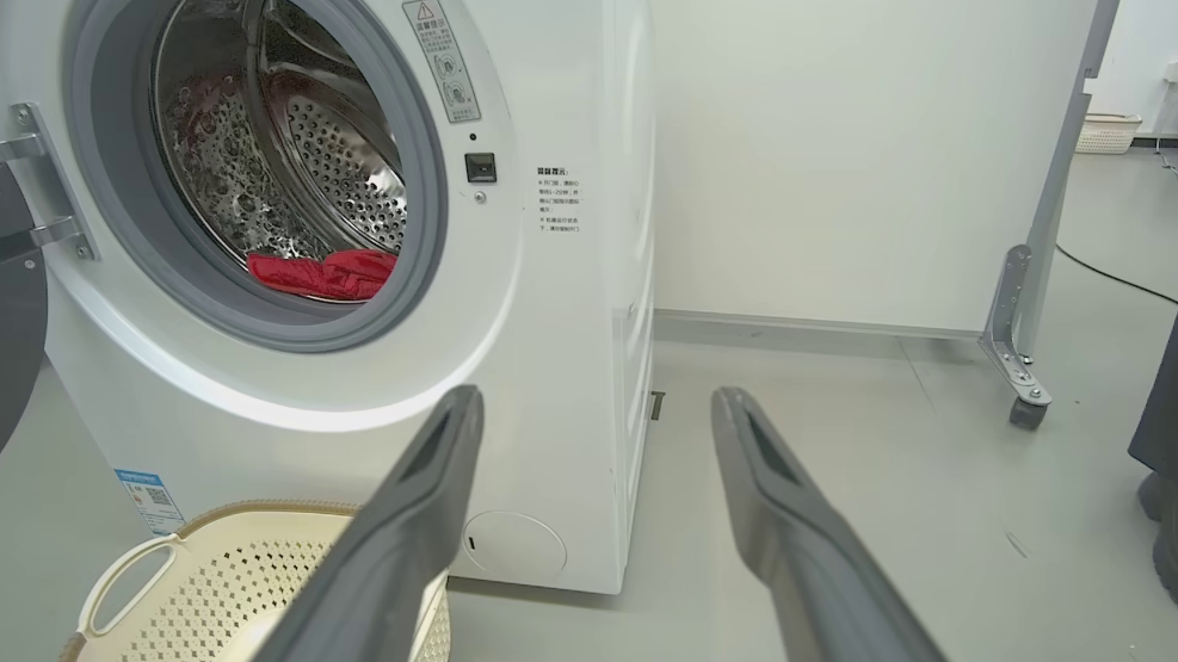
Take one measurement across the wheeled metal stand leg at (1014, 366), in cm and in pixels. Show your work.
Real size ≈ 23.7 cm
Opposite edges: (1002, 271), (1022, 427)
Apparent size = √((1022 − 1002)² + (427 − 271)²) = 157 px
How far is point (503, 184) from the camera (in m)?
0.41
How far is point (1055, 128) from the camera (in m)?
0.77
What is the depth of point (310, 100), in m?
0.75
